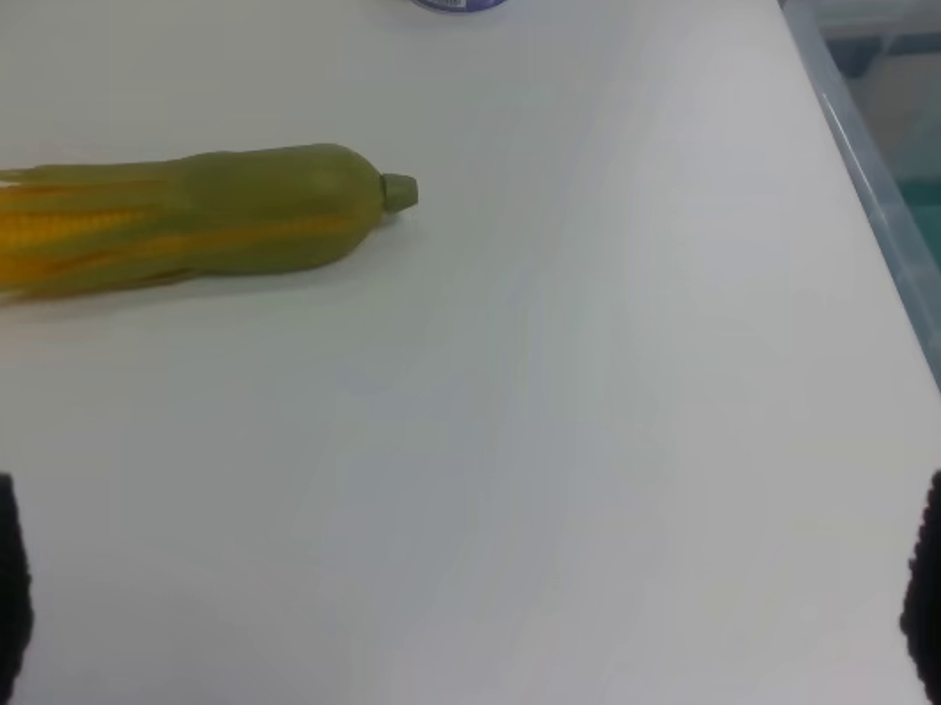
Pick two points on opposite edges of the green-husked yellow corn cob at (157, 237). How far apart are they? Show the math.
Real size ≈ 5.0 cm
Edge pixels: (152, 161), (161, 283)
Size in pixels = sqrt((161 - 152)^2 + (283 - 161)^2) = 122 px
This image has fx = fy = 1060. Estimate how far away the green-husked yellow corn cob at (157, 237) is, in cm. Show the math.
Distance from the camera = focal length * real size / size in pixels = 1060 * 5.0 / 122 = 43.4 cm
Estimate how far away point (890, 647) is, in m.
0.360
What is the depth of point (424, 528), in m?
0.381
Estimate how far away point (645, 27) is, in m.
0.547
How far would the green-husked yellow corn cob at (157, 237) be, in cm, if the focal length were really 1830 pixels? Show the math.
Distance from the camera = focal length * real size / size in pixels = 1830 * 5.0 / 122 = 75.0 cm
